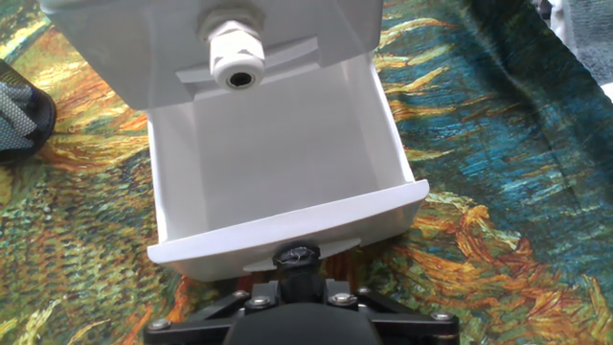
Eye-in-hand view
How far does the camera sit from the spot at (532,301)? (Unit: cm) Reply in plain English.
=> From the lens, the spot at (532,301) is about 29.1 cm away.
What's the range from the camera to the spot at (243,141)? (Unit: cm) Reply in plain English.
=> The picture puts the spot at (243,141) at a depth of 36.6 cm.
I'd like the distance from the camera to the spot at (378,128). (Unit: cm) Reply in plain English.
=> Measured from the camera, the spot at (378,128) is 30.6 cm away.
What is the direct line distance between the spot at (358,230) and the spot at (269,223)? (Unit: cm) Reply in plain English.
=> Going straight from the spot at (358,230) to the spot at (269,223) covers 5.7 cm.
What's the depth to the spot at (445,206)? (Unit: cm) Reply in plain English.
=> The estimated depth of the spot at (445,206) from the camera is 33.2 cm.
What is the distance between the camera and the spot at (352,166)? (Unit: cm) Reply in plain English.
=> The picture puts the spot at (352,166) at a depth of 34.7 cm.
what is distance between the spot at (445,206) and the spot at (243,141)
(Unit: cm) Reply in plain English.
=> The distance separating the spot at (445,206) and the spot at (243,141) is roughly 17.3 cm.
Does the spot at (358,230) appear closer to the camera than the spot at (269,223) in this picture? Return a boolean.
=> False
